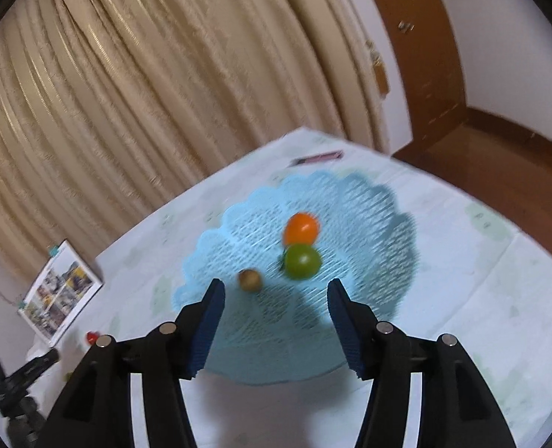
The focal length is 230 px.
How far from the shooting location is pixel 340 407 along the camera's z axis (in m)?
0.119

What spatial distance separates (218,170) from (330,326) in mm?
778

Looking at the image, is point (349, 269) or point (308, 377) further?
point (349, 269)

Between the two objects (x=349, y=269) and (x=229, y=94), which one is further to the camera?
(x=229, y=94)

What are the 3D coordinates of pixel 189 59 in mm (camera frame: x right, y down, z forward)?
(-323, -623, 656)

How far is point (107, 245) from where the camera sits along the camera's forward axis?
2.604 ft

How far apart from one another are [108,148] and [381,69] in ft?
4.452

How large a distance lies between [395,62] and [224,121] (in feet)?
3.615

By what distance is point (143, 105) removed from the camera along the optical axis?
581mm

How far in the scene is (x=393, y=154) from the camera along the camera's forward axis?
52.20 inches

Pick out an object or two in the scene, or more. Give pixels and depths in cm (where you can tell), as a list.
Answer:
- tripod [19, 388]
- green fruit [302, 261]: 19.8 cm
- small tan fruit [249, 279]: 21.9 cm
- orange fruit [302, 228]: 22.5 cm

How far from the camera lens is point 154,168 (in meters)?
0.753

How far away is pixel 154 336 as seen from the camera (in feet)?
0.218

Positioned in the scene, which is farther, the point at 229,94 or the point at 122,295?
the point at 229,94

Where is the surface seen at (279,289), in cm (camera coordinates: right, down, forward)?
(0.4, 6.3, 21.7)

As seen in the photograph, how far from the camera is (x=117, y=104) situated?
58.6 cm

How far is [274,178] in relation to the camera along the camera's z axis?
0.398 meters

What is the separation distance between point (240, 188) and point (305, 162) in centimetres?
13.0
